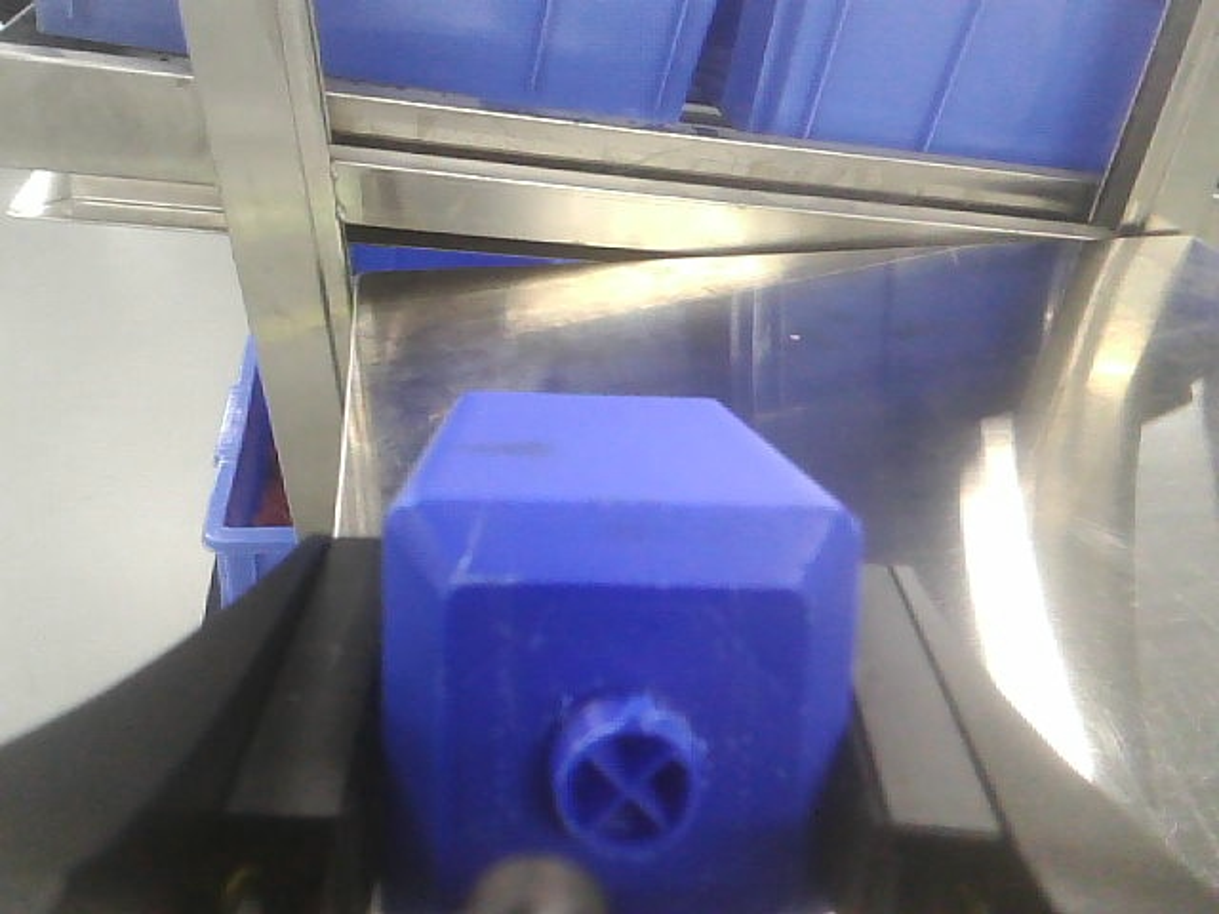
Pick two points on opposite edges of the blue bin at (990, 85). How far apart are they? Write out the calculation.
True size ≈ 28.8 cm
Edges: (726, 85), (1138, 85)
Apparent size = 1138 − 726 = 412 px
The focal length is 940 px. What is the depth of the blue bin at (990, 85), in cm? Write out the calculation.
Distance = focal length × true size / apparent size = 940 × 28.8 / 412 = 65.7 cm
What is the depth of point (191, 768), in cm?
6.4
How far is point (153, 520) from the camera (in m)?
1.63
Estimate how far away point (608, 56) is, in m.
0.68
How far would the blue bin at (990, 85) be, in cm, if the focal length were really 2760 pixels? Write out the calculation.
Distance = focal length × true size / apparent size = 2760 × 28.8 / 412 = 192.9 cm
